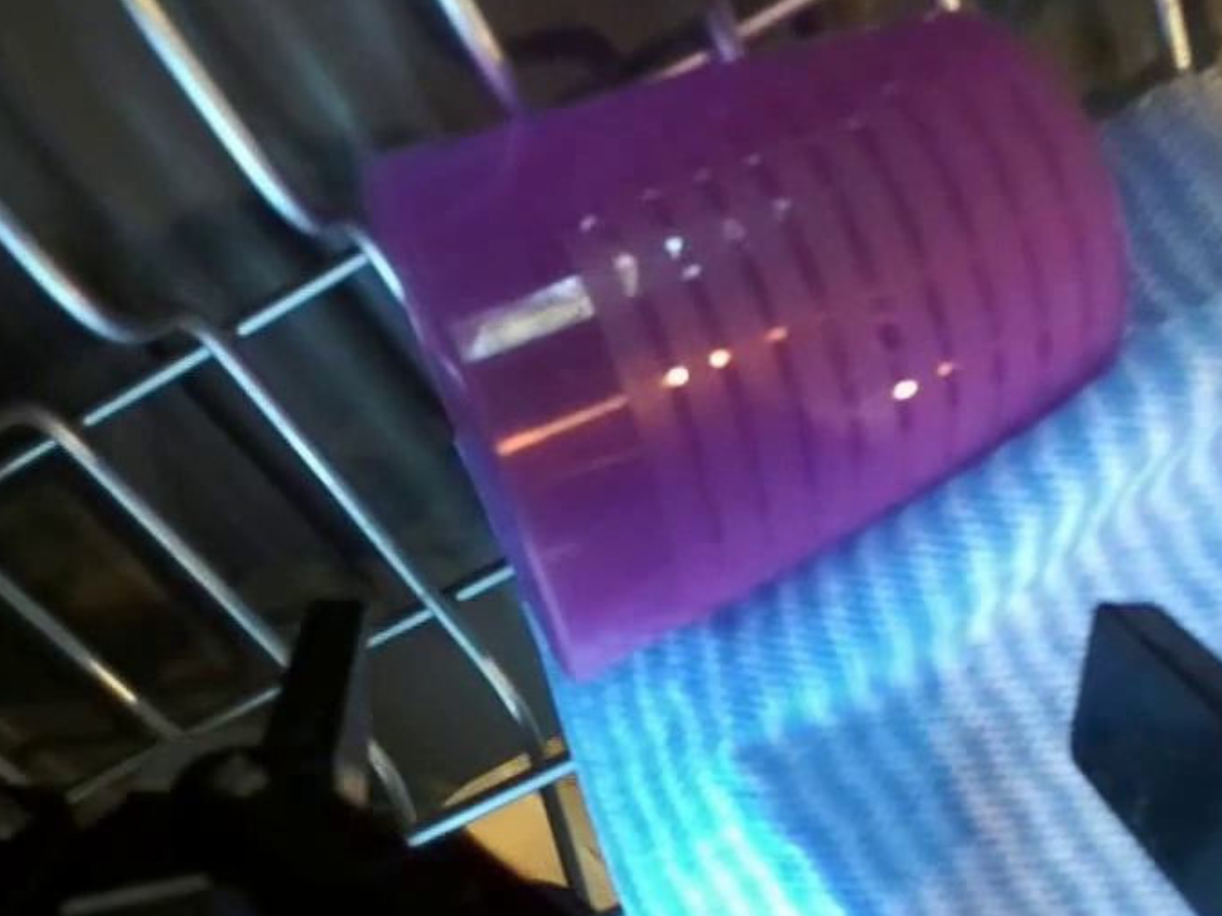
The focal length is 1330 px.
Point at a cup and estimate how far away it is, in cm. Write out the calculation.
Pixel: (770, 319)
Edge pixels: (689, 73), (876, 520)
Size in pixels = sqrt((876 - 689)^2 + (520 - 73)^2) = 485 px
True size ≈ 6.2 cm
Depth = focal length * true size / size in pixels = 1330 * 6.2 / 485 = 17.0 cm
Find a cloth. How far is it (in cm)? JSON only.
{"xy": [931, 790], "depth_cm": 18.3}
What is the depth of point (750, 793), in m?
0.183
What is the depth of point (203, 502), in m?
0.248
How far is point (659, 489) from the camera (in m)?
0.156
